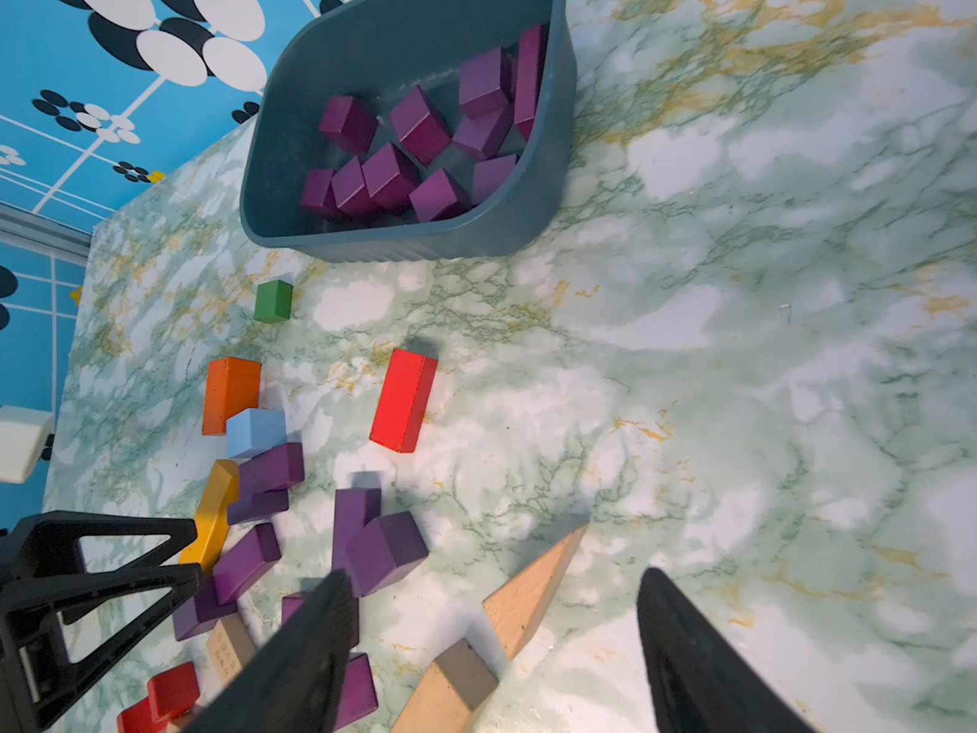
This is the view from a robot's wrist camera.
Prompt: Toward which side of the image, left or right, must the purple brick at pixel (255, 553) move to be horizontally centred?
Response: right

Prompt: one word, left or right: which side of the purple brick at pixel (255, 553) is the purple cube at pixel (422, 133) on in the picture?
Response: right

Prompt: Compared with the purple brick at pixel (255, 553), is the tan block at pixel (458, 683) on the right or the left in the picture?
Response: right

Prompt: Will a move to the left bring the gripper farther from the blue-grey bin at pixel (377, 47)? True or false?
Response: false

